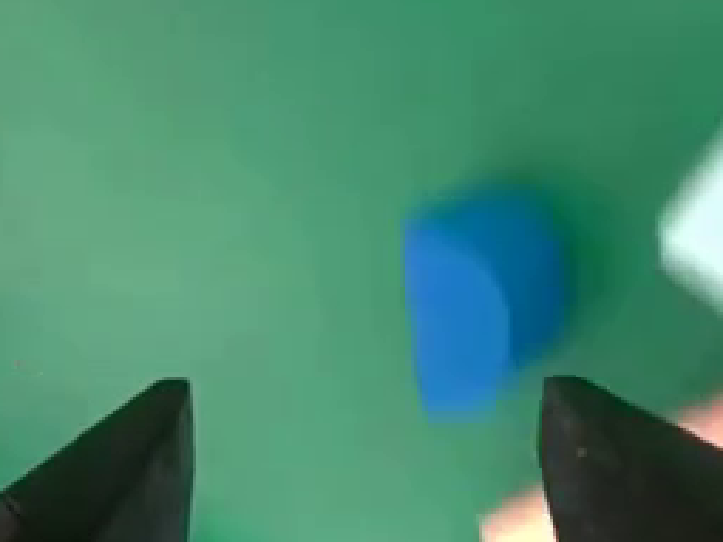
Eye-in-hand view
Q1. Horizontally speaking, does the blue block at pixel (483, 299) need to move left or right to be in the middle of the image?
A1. left

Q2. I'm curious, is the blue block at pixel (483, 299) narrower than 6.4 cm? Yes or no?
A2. yes

